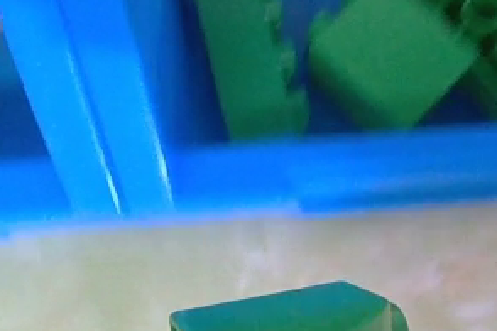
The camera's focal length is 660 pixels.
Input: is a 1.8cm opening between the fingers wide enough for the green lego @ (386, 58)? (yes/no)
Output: no
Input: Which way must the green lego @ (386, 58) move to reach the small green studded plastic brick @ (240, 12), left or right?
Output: left
